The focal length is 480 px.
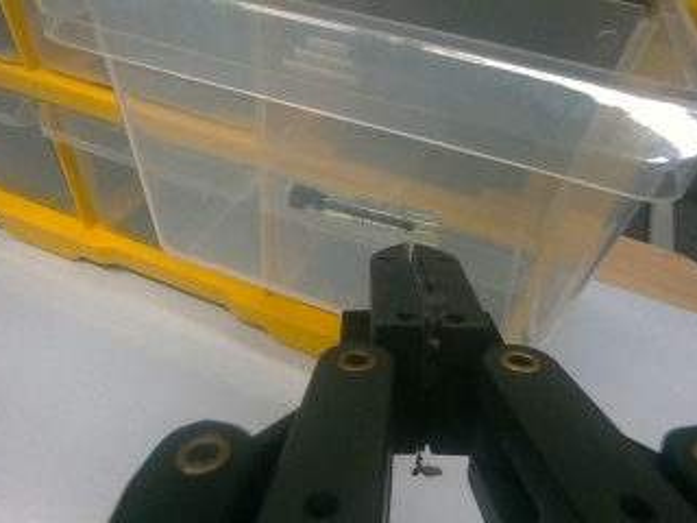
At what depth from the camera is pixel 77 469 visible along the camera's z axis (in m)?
0.212

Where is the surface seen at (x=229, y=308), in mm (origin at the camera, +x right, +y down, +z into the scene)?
(-67, 27, 271)

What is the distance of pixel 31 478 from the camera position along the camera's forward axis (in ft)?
0.683

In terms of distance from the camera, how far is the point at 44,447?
8.58 inches

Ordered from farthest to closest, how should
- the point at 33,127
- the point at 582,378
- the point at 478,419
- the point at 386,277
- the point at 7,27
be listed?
the point at 582,378 > the point at 33,127 > the point at 7,27 > the point at 386,277 > the point at 478,419

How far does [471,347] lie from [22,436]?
0.757 feet

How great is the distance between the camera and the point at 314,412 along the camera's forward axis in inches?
2.41

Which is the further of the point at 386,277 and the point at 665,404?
the point at 665,404

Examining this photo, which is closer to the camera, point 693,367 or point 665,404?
point 665,404

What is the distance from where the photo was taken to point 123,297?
0.284 m

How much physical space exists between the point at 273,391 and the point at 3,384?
13.2 centimetres

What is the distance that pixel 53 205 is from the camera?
293 millimetres

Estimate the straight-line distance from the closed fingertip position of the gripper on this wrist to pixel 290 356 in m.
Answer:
0.165

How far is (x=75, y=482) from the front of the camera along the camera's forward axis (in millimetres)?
208

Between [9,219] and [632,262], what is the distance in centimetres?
44.8

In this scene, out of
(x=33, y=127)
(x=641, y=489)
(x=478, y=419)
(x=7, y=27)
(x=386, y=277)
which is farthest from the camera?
(x=33, y=127)

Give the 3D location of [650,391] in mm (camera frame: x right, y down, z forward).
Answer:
(174, 75, 266)

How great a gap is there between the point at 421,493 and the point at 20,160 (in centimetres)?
28.2

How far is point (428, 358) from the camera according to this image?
0.081m

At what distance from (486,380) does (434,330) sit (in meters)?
0.013

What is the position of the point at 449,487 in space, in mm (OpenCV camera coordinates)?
(47, 105, 219)

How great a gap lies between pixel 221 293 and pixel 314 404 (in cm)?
21.4

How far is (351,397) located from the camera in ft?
0.210

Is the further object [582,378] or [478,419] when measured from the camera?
[582,378]

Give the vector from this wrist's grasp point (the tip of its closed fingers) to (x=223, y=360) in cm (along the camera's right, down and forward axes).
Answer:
(-8.0, 4.7, 14.6)

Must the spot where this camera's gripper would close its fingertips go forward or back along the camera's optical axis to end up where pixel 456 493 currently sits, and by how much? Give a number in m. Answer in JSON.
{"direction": "forward", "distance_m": 0.104}

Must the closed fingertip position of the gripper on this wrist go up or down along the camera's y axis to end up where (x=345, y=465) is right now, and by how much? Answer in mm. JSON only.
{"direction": "down", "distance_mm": 16}
